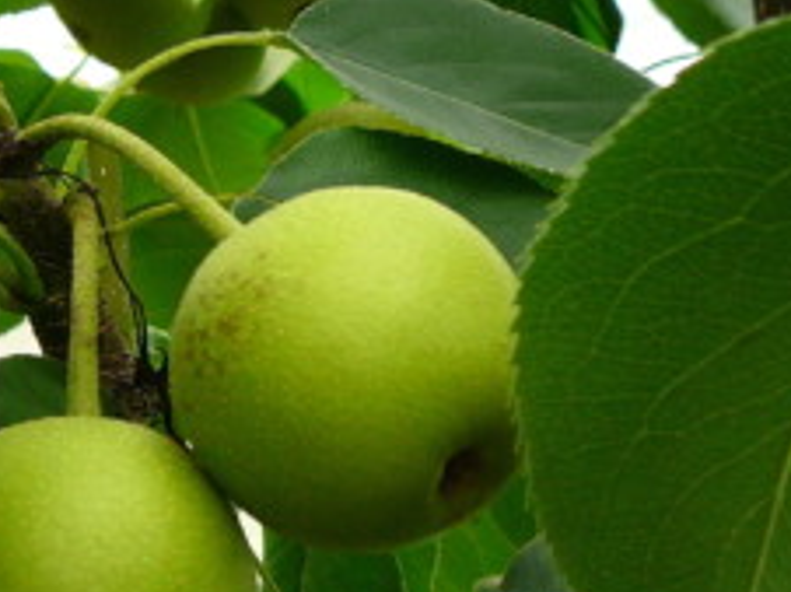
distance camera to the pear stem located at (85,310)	47.1 centimetres.
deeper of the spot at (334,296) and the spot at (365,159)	The spot at (365,159).
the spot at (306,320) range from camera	42.4 centimetres.
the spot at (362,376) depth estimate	42.0 centimetres.
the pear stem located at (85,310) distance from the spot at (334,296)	5.8 centimetres.
